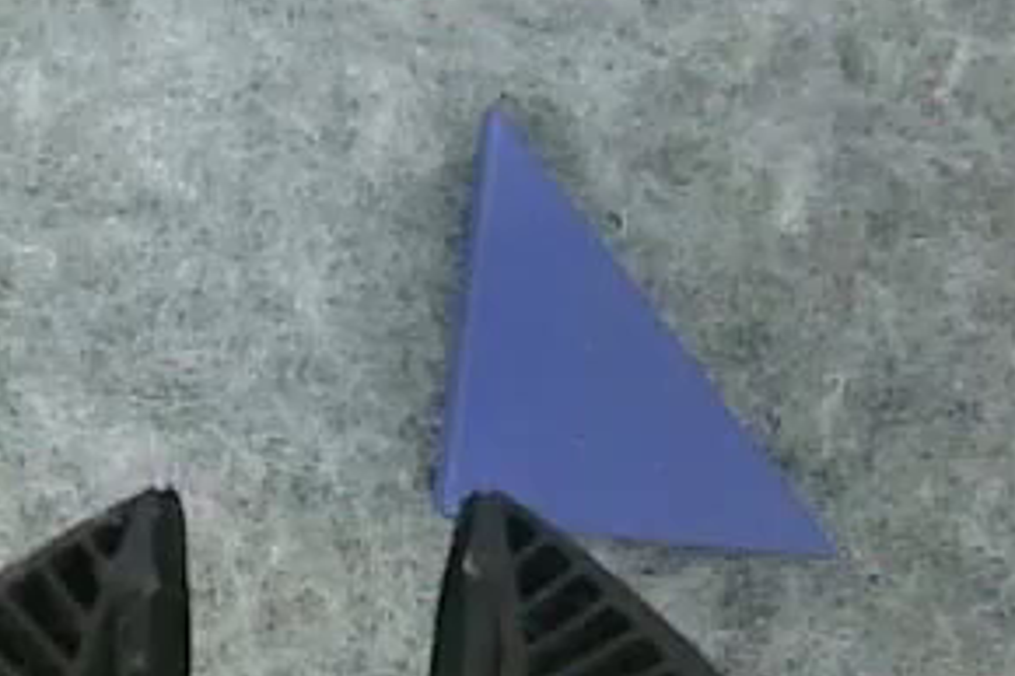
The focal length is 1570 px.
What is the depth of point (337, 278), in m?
0.187
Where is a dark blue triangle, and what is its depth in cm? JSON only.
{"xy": [582, 415], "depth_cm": 18.1}
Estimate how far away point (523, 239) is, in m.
0.181
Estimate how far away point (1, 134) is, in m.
0.183
